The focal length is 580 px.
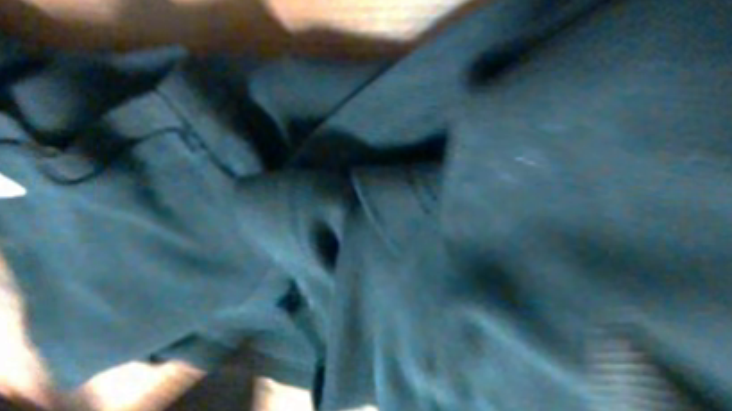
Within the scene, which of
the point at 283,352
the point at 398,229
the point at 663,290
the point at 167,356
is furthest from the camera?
the point at 167,356

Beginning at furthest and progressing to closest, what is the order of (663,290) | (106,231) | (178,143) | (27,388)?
(27,388) > (106,231) > (178,143) > (663,290)

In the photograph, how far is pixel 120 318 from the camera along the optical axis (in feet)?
0.82

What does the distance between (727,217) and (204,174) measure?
0.496 ft

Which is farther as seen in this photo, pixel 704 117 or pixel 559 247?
pixel 559 247

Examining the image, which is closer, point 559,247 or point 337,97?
point 559,247

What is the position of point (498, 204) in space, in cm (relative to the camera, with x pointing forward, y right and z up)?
(14.6, 3.4, 0.0)

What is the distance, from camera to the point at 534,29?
0.452ft

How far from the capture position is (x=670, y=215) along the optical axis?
12.9 centimetres

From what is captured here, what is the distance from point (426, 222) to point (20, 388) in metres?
0.47

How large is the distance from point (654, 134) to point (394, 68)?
0.236 ft

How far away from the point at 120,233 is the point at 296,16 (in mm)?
102

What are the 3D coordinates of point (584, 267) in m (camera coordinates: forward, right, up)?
(0.144, 0.056, -0.016)

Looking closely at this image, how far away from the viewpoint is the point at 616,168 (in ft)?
0.42

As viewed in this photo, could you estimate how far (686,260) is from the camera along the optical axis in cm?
13.2

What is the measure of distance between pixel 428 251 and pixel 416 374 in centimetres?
4.1

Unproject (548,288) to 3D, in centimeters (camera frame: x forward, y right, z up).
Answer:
(14.9, 4.8, -2.2)

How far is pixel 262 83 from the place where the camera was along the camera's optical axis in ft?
0.61

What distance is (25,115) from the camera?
0.22 metres

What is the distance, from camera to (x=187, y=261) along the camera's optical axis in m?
0.21

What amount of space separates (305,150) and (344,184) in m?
0.02

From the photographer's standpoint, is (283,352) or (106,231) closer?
(106,231)

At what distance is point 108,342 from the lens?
264 mm
